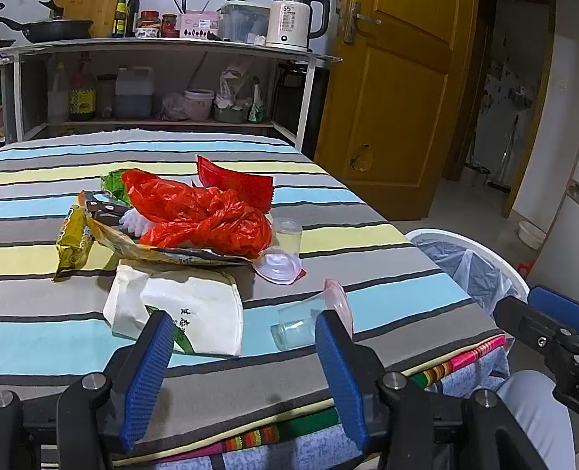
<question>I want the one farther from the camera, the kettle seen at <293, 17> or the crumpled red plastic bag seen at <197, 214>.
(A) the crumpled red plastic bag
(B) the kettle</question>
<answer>B</answer>
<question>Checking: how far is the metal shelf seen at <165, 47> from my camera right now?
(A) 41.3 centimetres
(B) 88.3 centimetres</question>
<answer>B</answer>
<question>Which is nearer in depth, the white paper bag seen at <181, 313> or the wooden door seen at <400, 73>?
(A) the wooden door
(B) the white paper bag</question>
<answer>B</answer>
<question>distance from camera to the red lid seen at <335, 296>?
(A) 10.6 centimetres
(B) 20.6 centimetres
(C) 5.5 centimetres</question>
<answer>B</answer>
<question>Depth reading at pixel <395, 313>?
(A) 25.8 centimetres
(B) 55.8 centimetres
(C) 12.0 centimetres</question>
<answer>A</answer>
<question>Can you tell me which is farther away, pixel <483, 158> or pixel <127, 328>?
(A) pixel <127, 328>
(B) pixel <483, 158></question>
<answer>B</answer>
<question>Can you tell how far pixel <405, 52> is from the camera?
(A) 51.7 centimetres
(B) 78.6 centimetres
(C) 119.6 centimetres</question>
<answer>C</answer>
